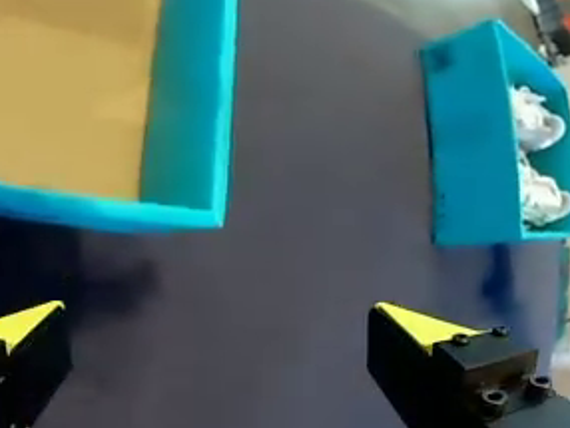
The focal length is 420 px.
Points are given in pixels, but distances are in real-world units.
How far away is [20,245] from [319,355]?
0.32 m

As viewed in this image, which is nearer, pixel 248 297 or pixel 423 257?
pixel 248 297

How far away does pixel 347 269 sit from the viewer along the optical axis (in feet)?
1.55

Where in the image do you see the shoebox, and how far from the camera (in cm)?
(475, 144), 52.3 cm

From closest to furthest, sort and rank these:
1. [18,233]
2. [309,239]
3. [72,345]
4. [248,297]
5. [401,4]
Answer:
1. [18,233]
2. [72,345]
3. [248,297]
4. [309,239]
5. [401,4]

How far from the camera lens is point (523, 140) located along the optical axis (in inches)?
25.80

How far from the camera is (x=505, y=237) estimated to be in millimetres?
483

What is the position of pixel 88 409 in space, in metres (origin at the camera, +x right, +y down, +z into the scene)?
(-0.155, 0.170, 0.299)

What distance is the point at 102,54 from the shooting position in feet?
1.03

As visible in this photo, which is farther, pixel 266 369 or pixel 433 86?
pixel 433 86

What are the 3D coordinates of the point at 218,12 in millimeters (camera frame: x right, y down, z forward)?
(-40, -126, 241)

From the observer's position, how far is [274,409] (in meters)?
0.41

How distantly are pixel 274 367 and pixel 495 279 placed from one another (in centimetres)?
49.2

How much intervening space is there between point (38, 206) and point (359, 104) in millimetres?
411

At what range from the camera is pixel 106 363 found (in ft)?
1.02

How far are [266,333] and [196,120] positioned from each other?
0.24m

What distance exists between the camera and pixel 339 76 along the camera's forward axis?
0.49 meters

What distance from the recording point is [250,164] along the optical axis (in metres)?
0.40
